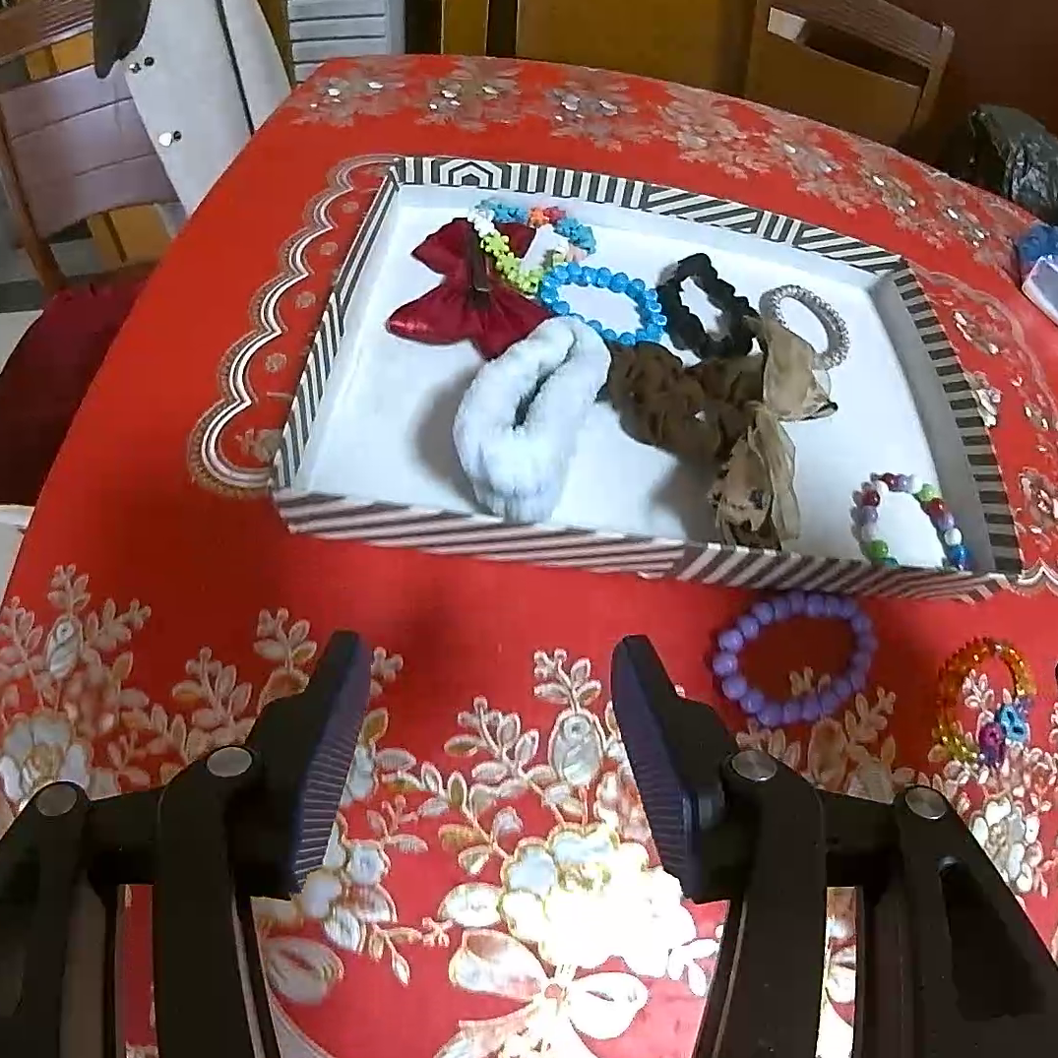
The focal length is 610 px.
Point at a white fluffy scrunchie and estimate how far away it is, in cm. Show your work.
Pixel: (524, 433)
Endpoints: (465, 391), (579, 434)
Size in the image = sqrt((579 - 465)^2 + (434 - 391)^2) = 122 px
Actual size ≈ 4.2 cm
Distance = focal length * actual size / size in the image = 610 * 4.2 / 122 = 21.0 cm
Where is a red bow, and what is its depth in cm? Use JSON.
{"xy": [466, 296], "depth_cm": 27.4}
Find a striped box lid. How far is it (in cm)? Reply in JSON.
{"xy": [475, 536], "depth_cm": 20.7}
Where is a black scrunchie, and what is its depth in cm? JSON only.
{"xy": [701, 306], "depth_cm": 30.3}
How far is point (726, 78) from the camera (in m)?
0.74
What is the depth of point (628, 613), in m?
0.22
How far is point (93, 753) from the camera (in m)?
0.18
